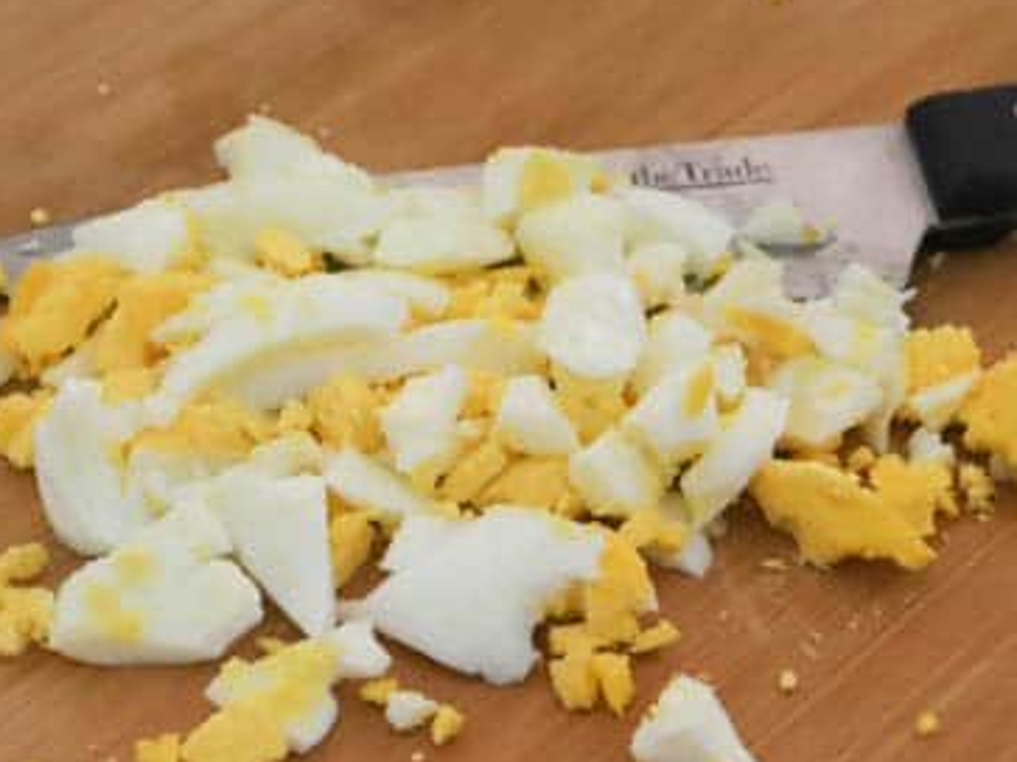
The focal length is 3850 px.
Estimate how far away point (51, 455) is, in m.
0.468
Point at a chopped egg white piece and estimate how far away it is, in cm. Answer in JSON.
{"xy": [483, 575], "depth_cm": 45.3}
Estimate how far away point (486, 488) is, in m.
0.465
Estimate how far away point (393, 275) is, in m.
0.483
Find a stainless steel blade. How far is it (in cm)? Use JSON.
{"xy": [715, 175], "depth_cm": 50.7}
